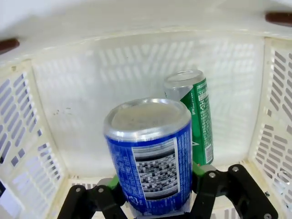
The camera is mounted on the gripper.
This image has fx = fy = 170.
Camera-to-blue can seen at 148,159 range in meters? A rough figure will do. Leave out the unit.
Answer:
0.09
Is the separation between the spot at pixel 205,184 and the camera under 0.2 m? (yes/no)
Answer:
yes
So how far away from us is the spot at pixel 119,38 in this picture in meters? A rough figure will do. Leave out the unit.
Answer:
0.19
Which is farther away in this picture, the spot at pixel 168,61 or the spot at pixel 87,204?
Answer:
spot at pixel 168,61
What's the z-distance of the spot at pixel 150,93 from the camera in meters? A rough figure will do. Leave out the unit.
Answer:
0.22
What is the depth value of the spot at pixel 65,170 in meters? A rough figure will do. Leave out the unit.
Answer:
0.26
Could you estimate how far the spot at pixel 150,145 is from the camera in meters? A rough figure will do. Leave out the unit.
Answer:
0.09
